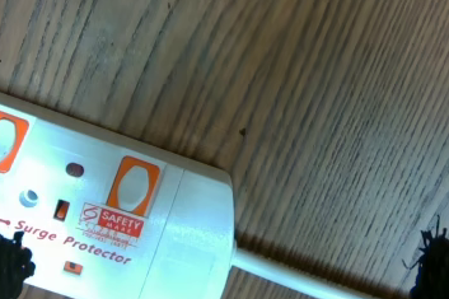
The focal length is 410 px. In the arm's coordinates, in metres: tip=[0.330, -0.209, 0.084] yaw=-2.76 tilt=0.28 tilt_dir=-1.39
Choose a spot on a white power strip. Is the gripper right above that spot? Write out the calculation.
White power strip: at (121, 206)
Going straight down, the gripper lands at: (213, 154)
Error right in the image ≈ -0.037 m
Error up in the image ≈ -0.014 m
Image right, in the arm's axes = (cos(yaw), sin(yaw)) = (cos(-2.76), sin(-2.76)) = (-0.928, -0.372)
Image up, in the arm's axes = (-sin(yaw), cos(yaw)) = (0.372, -0.928)
Move = error right * image right + error up * image up = -0.037 * (-0.928, -0.372) + (-0.014) * (0.372, -0.928) = (0.029, 0.027) m
Target = tip + move = (0.330, -0.209) + (0.029, 0.027) = (0.359, -0.182) m
Distance to move = sqrt(0.029^2 + 0.027^2) = 0.040 m
Lined up (within 0.02 m)? 0.040 >= 0.02, so no
